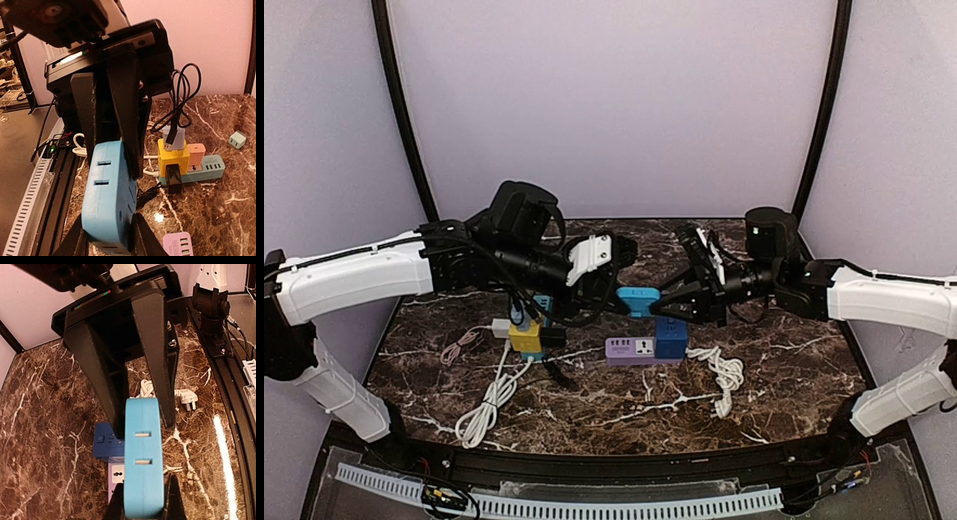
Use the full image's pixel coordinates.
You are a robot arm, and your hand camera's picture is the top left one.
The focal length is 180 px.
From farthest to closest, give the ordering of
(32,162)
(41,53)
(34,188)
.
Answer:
(41,53) → (32,162) → (34,188)

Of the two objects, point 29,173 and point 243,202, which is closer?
point 243,202

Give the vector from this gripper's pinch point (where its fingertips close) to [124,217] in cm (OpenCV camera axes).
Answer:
(0.7, -0.8, -1.0)

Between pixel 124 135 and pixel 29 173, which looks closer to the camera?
pixel 124 135

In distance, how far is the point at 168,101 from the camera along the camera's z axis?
2.299 feet

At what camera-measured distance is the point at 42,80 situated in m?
0.709

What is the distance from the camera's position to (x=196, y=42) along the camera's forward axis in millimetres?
640

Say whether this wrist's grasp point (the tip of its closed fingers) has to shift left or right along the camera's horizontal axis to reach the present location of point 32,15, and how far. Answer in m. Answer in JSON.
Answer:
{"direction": "left", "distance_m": 0.031}

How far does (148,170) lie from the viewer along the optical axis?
0.437 meters

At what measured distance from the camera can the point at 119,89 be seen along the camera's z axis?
11.1cm

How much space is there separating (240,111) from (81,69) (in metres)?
0.671

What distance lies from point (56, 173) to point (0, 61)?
101.4cm

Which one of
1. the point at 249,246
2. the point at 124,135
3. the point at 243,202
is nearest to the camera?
the point at 124,135

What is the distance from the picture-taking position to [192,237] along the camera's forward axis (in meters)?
0.291

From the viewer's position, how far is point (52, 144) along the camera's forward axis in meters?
0.536

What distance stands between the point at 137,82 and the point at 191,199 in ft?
1.091

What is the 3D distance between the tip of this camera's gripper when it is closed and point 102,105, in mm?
73

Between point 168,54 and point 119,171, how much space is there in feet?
0.318

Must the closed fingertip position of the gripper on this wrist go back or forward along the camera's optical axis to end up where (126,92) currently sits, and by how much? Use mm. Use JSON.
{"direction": "forward", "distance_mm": 17}

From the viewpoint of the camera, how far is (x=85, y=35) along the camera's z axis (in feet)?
0.290

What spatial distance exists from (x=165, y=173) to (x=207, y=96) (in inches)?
19.10

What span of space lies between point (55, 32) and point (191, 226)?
0.369 metres

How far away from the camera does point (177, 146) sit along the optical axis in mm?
347

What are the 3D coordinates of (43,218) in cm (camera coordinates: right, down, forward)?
(-18.0, 20.1, 33.7)

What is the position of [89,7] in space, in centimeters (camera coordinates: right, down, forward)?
(-1.6, -5.5, 7.0)

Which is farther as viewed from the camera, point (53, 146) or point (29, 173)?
point (53, 146)

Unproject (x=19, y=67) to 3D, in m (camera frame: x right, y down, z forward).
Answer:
(-0.451, -0.256, 0.645)
